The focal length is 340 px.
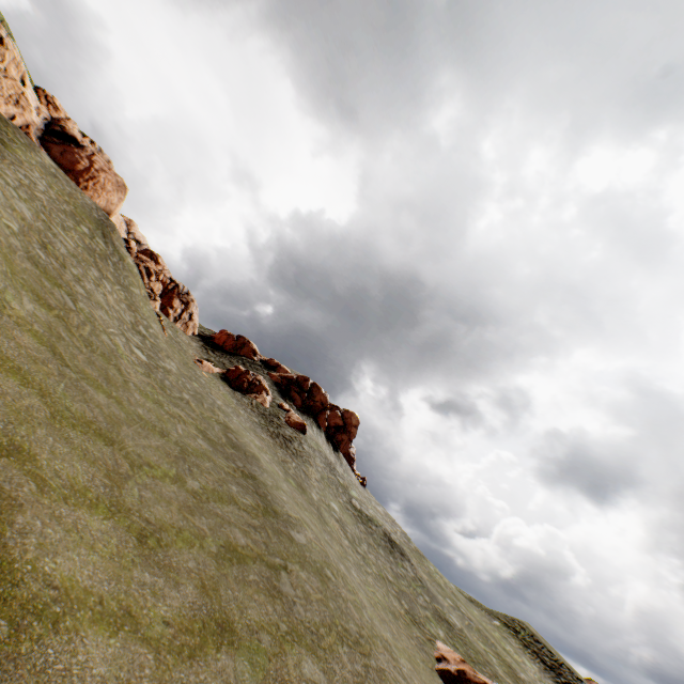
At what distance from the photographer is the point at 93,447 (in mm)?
10727

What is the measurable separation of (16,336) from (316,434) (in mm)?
38950

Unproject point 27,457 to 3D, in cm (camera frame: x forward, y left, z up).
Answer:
(803, 739, -272)

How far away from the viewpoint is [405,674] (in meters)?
14.5

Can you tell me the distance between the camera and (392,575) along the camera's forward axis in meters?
28.4

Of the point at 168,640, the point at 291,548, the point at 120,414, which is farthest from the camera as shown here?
the point at 291,548

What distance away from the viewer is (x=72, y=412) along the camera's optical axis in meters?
11.0

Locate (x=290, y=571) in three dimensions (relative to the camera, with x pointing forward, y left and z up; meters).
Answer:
(13.95, 2.11, -9.35)

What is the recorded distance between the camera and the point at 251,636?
9.62 m

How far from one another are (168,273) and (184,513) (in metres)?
40.7

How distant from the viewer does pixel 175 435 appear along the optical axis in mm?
16953

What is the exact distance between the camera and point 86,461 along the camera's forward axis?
32.6 ft

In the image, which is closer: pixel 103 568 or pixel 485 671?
pixel 103 568

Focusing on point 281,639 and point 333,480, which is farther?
point 333,480

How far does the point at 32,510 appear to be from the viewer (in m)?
7.01

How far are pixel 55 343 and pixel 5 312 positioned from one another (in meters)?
2.17

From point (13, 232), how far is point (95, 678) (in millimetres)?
18490

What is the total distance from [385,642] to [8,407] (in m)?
17.2

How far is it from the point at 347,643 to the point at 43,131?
53.7m

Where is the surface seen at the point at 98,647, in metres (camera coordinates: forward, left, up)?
(6.16, 4.38, -5.50)

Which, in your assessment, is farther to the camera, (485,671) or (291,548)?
(485,671)

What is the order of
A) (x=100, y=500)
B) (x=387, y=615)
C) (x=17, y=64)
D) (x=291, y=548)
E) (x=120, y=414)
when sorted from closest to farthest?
(x=100, y=500) → (x=120, y=414) → (x=291, y=548) → (x=387, y=615) → (x=17, y=64)

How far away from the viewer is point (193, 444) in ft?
59.0
